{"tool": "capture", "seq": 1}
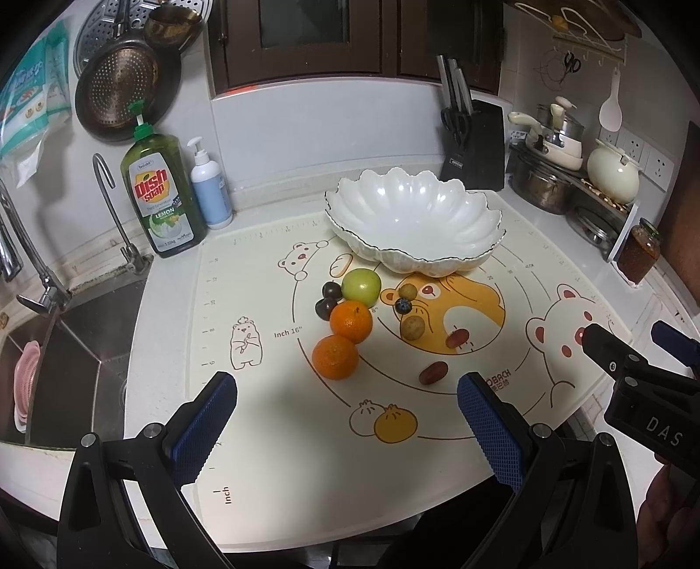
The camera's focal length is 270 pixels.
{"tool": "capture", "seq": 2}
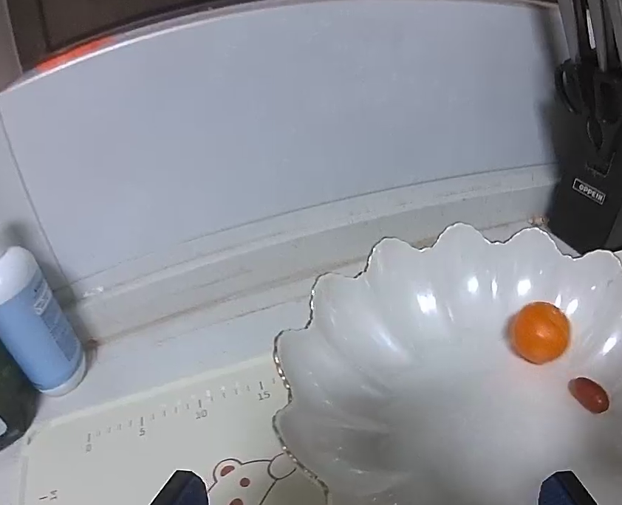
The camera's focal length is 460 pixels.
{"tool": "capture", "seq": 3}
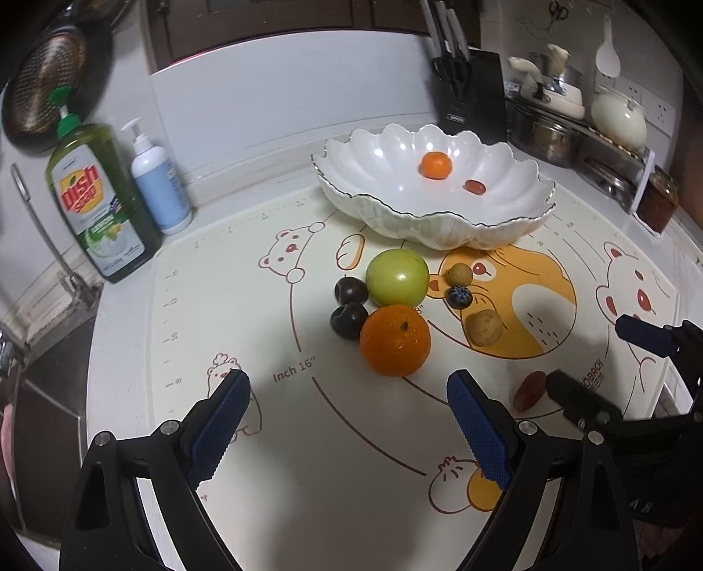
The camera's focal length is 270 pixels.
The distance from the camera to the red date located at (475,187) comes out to 31.3 centimeters.
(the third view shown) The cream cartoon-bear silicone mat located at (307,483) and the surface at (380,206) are 20.1 centimeters apart.
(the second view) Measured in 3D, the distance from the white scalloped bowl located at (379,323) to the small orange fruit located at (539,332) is 11.7 centimeters.
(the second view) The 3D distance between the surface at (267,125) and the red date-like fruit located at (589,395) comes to 32.4 centimeters.
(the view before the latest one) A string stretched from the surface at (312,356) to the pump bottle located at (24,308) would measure 22.8 centimeters.
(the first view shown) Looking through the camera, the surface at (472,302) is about 34.0 centimeters away.
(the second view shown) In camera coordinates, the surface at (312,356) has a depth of 27.9 centimeters.
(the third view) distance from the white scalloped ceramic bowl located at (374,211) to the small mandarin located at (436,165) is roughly 19.6 centimeters
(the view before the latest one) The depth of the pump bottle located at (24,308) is 30.1 centimeters.
